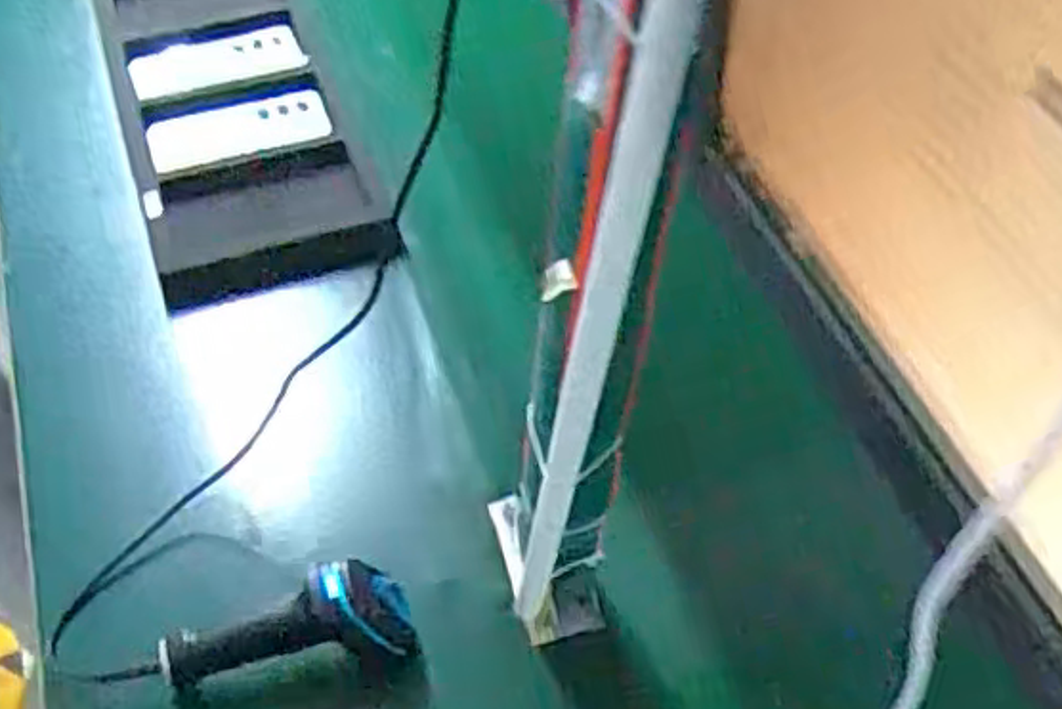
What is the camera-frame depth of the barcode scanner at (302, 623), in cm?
75.4
